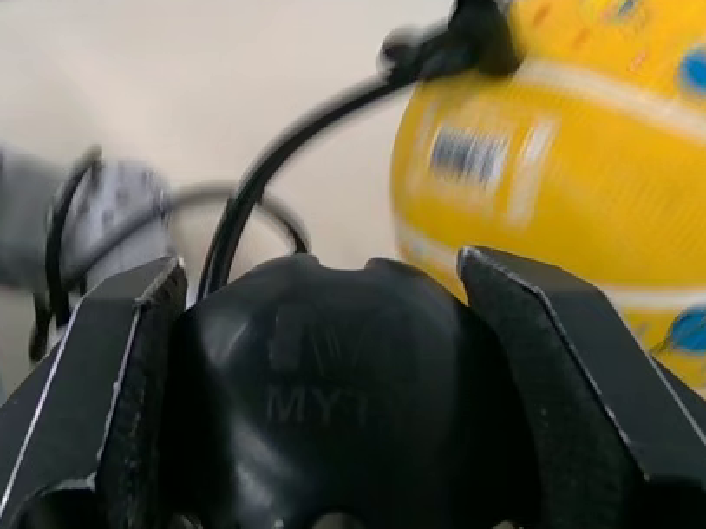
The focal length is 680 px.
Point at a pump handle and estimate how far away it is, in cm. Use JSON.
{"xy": [342, 411], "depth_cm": 7.2}
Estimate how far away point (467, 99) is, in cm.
22.5
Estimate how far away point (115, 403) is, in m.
0.064
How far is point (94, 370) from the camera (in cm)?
6.8
